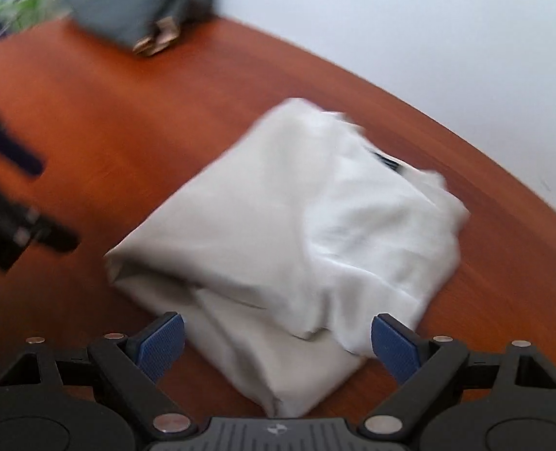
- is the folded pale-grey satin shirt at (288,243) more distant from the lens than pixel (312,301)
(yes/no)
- yes
